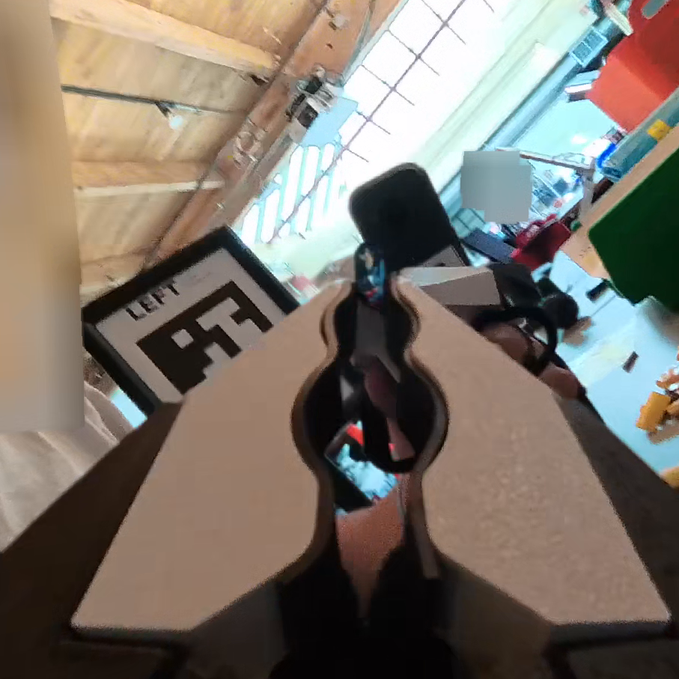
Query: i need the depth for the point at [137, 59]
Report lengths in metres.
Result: 4.159
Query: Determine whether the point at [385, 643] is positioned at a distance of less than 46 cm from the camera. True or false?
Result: True.
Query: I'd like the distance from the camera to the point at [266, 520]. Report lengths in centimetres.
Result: 7.6
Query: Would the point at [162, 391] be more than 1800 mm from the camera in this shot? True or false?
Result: False.
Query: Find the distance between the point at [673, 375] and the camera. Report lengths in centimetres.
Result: 37.7
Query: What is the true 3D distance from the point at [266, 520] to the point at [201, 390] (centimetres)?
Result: 3.0
